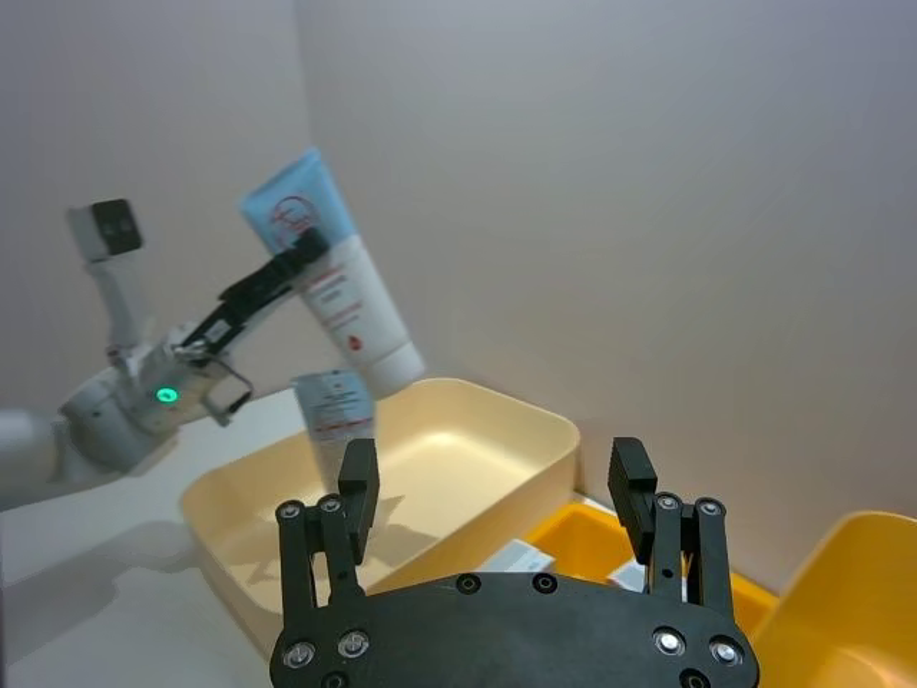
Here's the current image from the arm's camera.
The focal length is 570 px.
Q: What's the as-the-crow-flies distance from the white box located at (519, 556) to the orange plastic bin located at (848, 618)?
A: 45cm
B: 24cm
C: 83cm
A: B
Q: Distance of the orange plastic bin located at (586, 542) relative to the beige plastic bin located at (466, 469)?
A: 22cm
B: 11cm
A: A
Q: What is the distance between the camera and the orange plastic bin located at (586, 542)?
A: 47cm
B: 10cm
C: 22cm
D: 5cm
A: A
